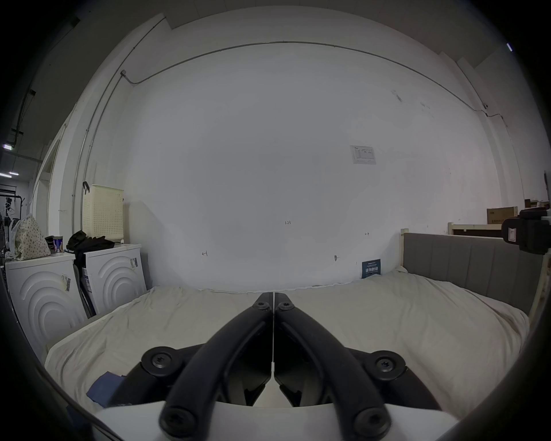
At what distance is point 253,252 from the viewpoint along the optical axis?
69.4 cm

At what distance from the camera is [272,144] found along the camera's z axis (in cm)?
68.9

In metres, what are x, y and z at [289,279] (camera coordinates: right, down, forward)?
(0.062, 0.261, 0.696)

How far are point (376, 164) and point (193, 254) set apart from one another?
1.004 m

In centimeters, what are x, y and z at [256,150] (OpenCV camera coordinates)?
(-8.9, -32.2, 68.9)

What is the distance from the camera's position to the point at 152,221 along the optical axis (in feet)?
2.276

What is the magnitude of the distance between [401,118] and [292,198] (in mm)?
915

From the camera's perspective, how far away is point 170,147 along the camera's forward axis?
2.242 ft

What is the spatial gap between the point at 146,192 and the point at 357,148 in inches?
43.93

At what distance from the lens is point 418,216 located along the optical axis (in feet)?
2.306

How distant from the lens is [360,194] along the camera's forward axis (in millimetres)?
694

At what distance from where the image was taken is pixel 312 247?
69.3 centimetres

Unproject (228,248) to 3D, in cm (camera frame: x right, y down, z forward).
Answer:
(-20.7, 11.9, 69.4)

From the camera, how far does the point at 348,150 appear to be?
0.693 metres

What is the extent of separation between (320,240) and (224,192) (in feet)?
1.551

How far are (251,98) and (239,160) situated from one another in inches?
14.01

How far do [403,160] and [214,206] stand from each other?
103.1 cm

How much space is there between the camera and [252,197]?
691 mm
